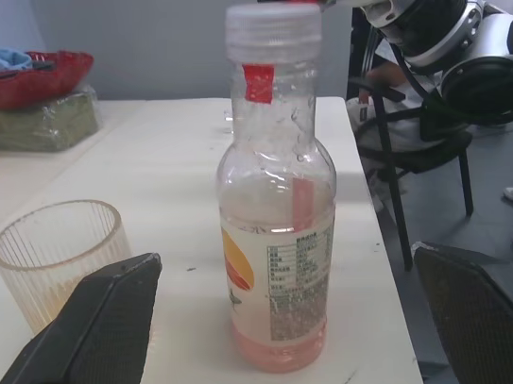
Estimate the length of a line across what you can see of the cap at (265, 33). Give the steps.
Actual span: about 3.7 cm
Edges: (226, 33), (320, 33)
Span in the image = 320 - 226 = 94 px
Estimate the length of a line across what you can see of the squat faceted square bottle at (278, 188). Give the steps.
Actual span: about 5.7 cm
Edges: (216, 188), (335, 188)
Span in the image = 335 - 216 = 119 px
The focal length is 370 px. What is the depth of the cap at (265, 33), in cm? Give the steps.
Depth = focal length * actual span / span in the image = 370 * 3.7 / 94 = 14.6 cm
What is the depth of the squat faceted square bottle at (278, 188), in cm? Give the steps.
Depth = focal length * actual span / span in the image = 370 * 5.7 / 119 = 17.7 cm
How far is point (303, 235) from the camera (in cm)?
17.7
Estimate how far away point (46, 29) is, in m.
0.837
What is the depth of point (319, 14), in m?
0.147
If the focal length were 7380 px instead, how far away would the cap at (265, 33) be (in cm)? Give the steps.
Depth = focal length * actual span / span in the image = 7380 * 3.7 / 94 = 290.5 cm
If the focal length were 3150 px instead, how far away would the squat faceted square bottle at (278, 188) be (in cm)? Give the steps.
Depth = focal length * actual span / span in the image = 3150 * 5.7 / 119 = 150.9 cm
